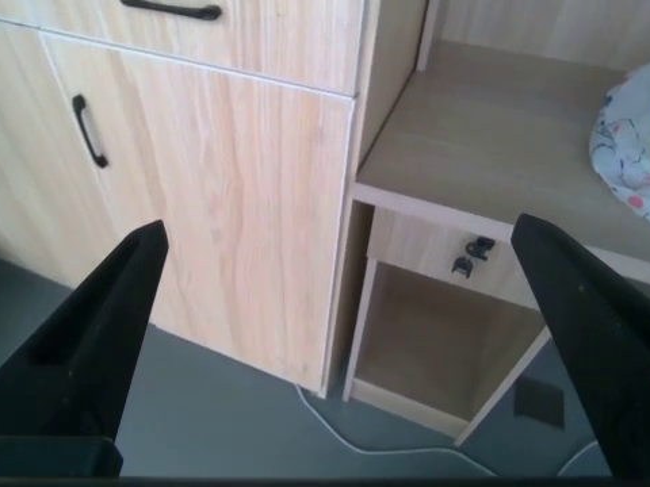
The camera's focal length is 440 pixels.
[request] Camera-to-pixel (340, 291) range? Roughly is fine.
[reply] Approx. 71 centimeters
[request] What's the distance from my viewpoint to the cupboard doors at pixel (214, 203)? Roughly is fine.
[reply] Approx. 65 centimeters
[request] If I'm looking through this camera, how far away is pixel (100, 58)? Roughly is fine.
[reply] Approx. 54 centimeters
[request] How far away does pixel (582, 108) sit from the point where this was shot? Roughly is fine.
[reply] Approx. 67 centimeters
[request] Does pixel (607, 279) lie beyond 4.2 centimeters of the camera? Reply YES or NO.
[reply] YES
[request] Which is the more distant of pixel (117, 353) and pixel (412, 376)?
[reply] Pixel (412, 376)
